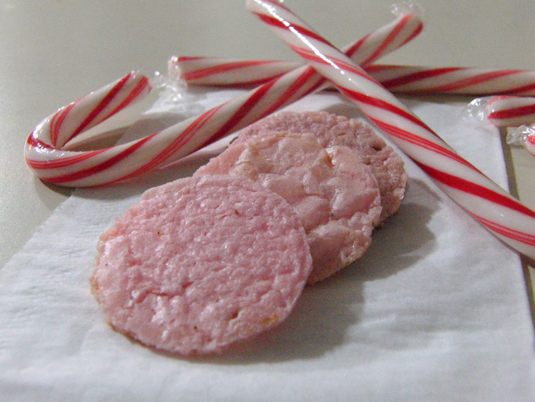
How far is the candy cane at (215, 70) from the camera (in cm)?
21.3
